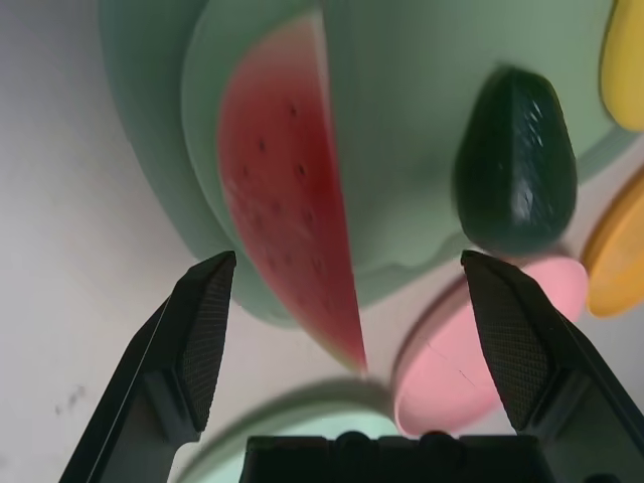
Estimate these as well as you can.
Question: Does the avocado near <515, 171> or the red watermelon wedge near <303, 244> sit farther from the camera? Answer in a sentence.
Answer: Of the avocado near <515, 171> and the red watermelon wedge near <303, 244>, the one with the larger depth is the avocado.

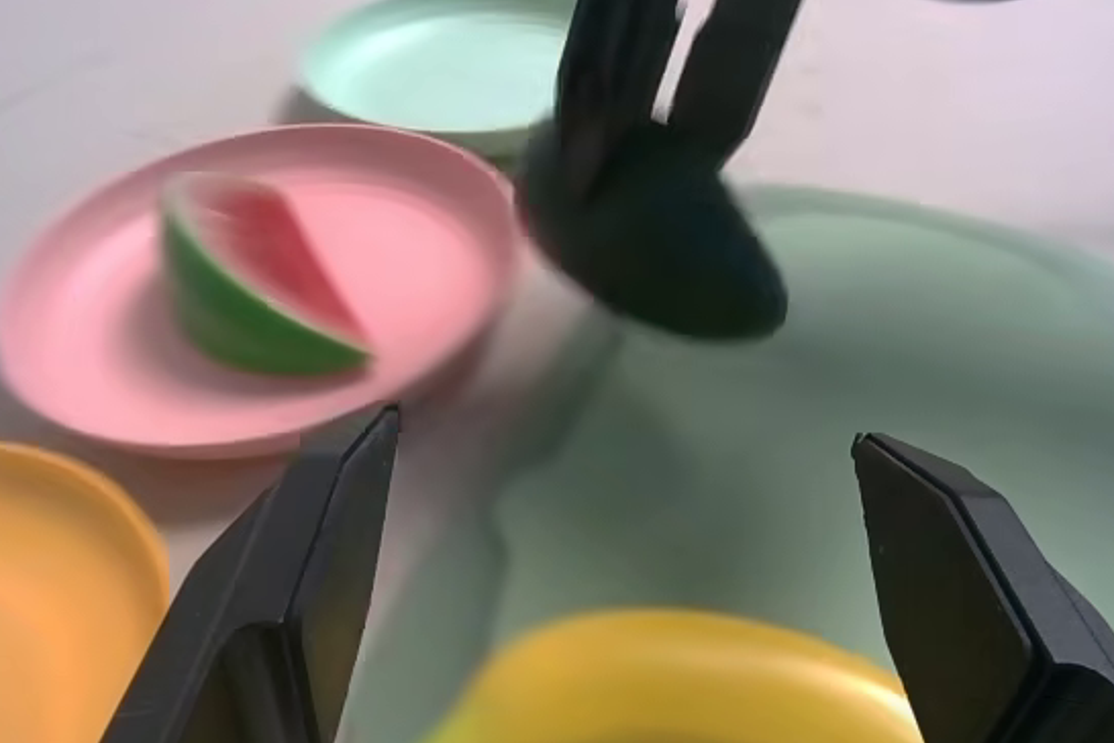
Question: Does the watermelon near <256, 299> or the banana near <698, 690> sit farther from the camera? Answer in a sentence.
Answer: Of the watermelon near <256, 299> and the banana near <698, 690>, the one with the larger depth is the watermelon.

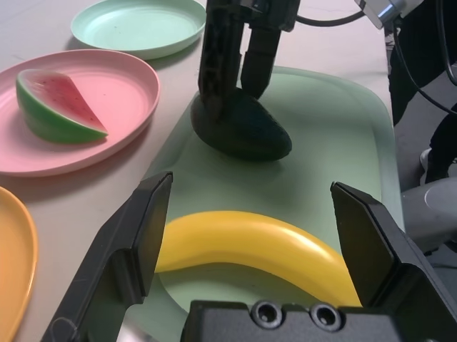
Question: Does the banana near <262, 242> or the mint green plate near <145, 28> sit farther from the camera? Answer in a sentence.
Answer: Of the banana near <262, 242> and the mint green plate near <145, 28>, the one with the larger depth is the mint green plate.

